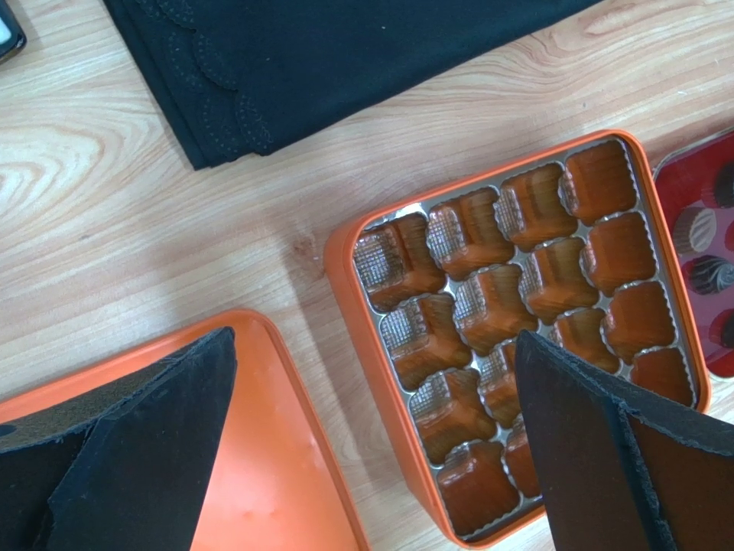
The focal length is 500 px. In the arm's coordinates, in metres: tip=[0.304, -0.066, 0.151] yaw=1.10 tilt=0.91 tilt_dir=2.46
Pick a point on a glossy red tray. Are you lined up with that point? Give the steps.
Glossy red tray: at (691, 167)
Spot straight below the gripper: (311, 314)
Error right in the picture ~ 0.273 m
Error up in the picture ~ 0.104 m
Picture right, in the arm's axes = (cos(yaw), sin(yaw)) = (cos(1.10), sin(1.10)) = (0.454, 0.891)
Picture up, in the arm's axes = (-sin(yaw), cos(yaw)) = (-0.891, 0.454)
Move = error right * picture right + error up * picture up = 0.273 * (0.454, 0.891) + 0.104 * (-0.891, 0.454) = (0.031, 0.290) m
Goal = tip + move = (0.304, -0.066) + (0.031, 0.290) = (0.335, 0.224) m
Length of the move = sqrt(0.031**2 + 0.290**2) = 0.292 m
Lined up (within 0.02 m)? 0.292 >= 0.02, so no
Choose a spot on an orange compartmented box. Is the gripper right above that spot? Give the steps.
Orange compartmented box: at (527, 247)
Spot straight below the gripper: (311, 314)
Error right in the picture ~ 0.124 m
Error up in the picture ~ 0.040 m
Picture right, in the arm's axes = (cos(yaw), sin(yaw)) = (cos(1.10), sin(1.10)) = (0.454, 0.891)
Picture up, in the arm's axes = (-sin(yaw), cos(yaw)) = (-0.891, 0.454)
Move = error right * picture right + error up * picture up = 0.124 * (0.454, 0.891) + 0.040 * (-0.891, 0.454) = (0.021, 0.129) m
Goal = tip + move = (0.304, -0.066) + (0.021, 0.129) = (0.325, 0.063) m
Length of the move = sqrt(0.021**2 + 0.129**2) = 0.131 m
Lined up (within 0.02 m)? 0.131 >= 0.02, so no
